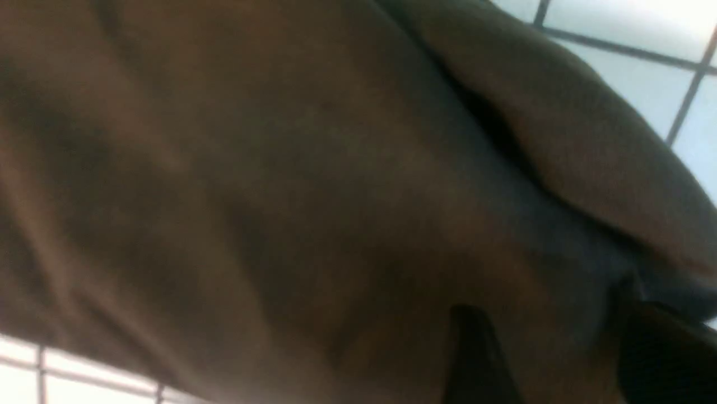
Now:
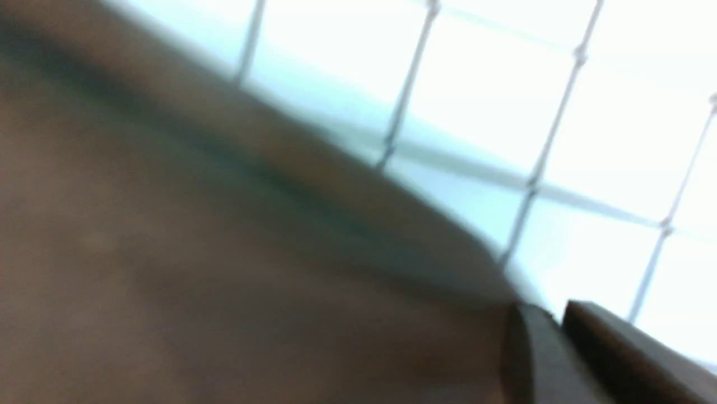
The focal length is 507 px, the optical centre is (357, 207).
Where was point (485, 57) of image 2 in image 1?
out of view
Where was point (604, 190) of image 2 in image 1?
out of view
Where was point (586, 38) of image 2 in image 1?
out of view
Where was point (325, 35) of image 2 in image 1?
out of view
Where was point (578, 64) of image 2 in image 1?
out of view
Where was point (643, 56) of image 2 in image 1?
out of view
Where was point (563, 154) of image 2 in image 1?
out of view
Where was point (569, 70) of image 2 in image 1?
out of view
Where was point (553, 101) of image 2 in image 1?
out of view
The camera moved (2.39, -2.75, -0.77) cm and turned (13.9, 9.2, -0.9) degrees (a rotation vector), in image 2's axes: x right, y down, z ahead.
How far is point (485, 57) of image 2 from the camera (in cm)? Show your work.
In image 1: out of view, so can't triangulate
Estimated depth ≈ 15.2 cm
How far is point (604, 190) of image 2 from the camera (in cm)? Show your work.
In image 1: out of view, so can't triangulate
Estimated depth ≈ 16.0 cm
